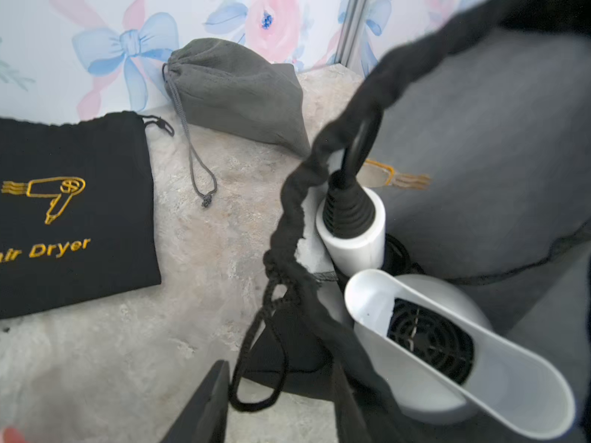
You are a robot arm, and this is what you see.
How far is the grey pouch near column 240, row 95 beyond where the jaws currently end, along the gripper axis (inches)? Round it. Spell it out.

Twelve inches

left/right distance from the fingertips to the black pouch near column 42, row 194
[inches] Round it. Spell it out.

Ten inches left

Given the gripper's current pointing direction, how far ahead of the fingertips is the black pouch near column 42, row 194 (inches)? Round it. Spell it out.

Eight inches

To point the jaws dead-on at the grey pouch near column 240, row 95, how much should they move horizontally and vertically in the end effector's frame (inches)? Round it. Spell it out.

Two inches left, three inches up

